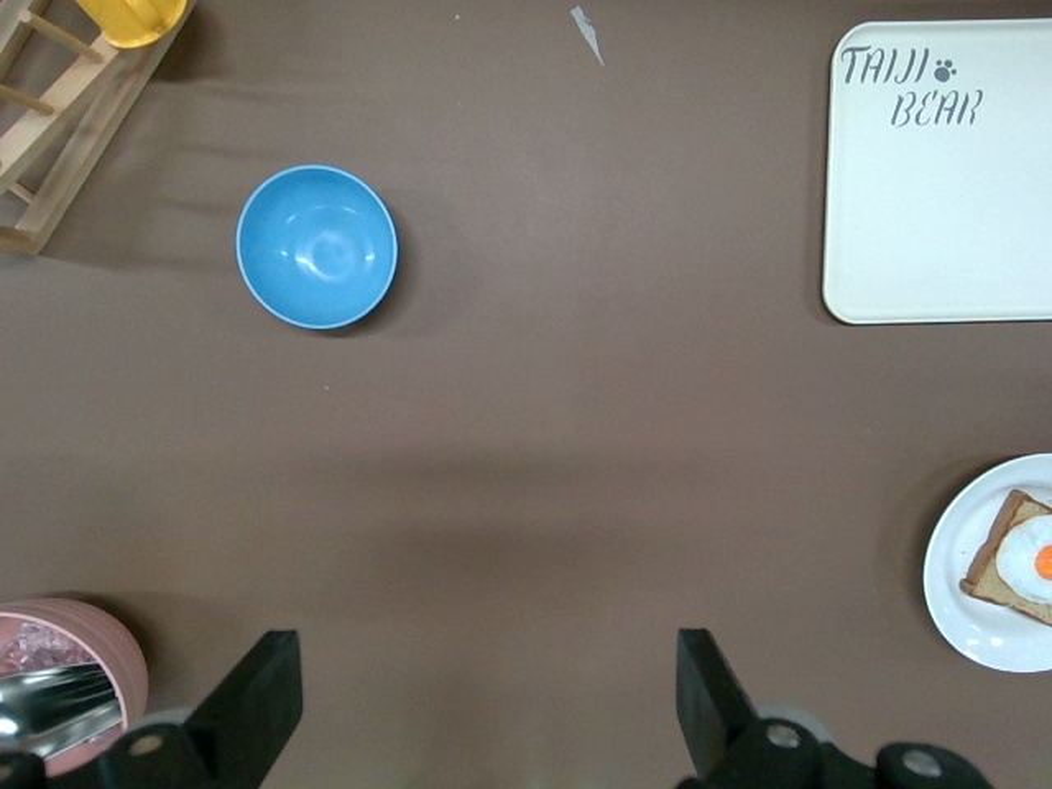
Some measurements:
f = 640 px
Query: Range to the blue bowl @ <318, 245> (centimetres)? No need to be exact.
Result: 57 cm
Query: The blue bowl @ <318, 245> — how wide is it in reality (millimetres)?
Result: 137 mm
